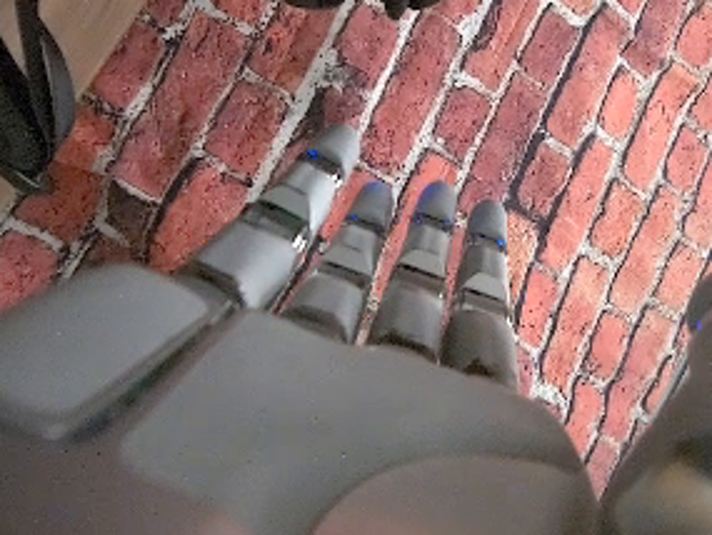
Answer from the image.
(1) Give me the depth of the point at (515,181). Roughly is fine. Say it as you would aloud.
Solution: Six hundred eighty-nine millimetres
(2) Estimate the distance from the camera to the point at (500,53). Roughly is fine. Say it as you would aloud.
Solution: Six hundred fifty-nine millimetres
(3) Compute the depth of the point at (518,53) in camera coordinates. Roughly is fine. Say it as you would aloud.
Solution: Six hundred sixty-three millimetres
(4) Need depth of the point at (510,153) from the camera. Roughly is fine. Say it as you would aloud.
Solution: Six hundred eighty-two millimetres
(5) What is the depth value of the point at (308,53)? Roughly is fine. Say it as you would aloud.
Solution: Six hundred twelve millimetres
(6) the depth at the point at (71,216)? Roughly is fine. Say it as you would aloud.
Solution: Six hundred forty-two millimetres
(7) Tell me how far it is between the point at (510,153) and the point at (308,53). Roughly is fine. Say it as you would aloud.
Solution: Two hundred sixty-nine millimetres
